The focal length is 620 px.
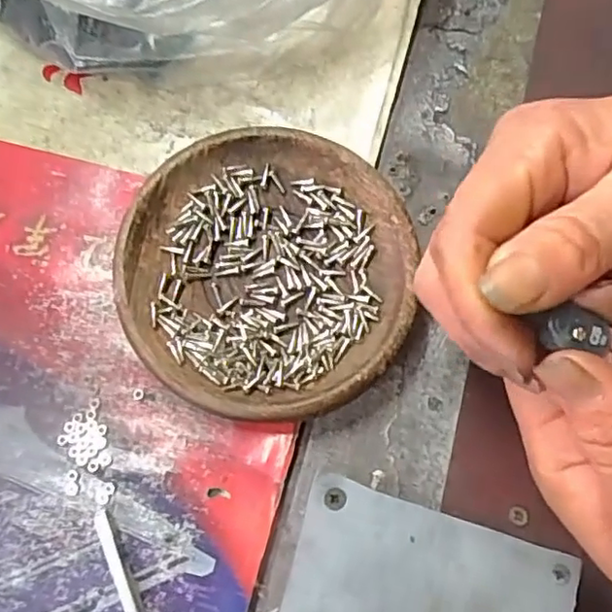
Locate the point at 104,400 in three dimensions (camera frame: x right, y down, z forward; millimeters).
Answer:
(-78, 37, 240)

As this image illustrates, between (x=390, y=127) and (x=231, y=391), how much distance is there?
13.4 cm

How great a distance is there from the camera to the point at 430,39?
11.10 inches

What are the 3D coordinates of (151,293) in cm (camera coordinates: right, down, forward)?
(-6.0, -0.5, 24.1)

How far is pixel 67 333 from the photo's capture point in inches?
9.72

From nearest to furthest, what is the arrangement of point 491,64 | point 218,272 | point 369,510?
point 369,510
point 218,272
point 491,64

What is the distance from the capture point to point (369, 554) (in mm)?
216

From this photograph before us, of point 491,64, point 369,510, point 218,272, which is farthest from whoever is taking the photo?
point 491,64

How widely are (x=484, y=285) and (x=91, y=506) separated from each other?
163 mm

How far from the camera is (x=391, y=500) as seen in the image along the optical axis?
0.728 ft

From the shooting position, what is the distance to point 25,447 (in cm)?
23.6

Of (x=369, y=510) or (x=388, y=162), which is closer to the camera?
(x=369, y=510)

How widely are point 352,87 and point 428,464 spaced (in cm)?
16.4

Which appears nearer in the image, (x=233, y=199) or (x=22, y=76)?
(x=233, y=199)

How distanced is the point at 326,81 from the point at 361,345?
0.406 feet

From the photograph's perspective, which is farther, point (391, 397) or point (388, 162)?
point (388, 162)

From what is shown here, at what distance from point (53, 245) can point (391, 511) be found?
6.74 inches

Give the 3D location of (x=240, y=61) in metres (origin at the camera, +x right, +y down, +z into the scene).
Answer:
(-0.029, -0.109, 0.277)

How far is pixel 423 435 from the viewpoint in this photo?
0.235m

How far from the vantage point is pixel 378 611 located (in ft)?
0.690

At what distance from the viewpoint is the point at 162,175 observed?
24.6cm

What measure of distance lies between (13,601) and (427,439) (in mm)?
161

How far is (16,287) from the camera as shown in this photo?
9.96 inches
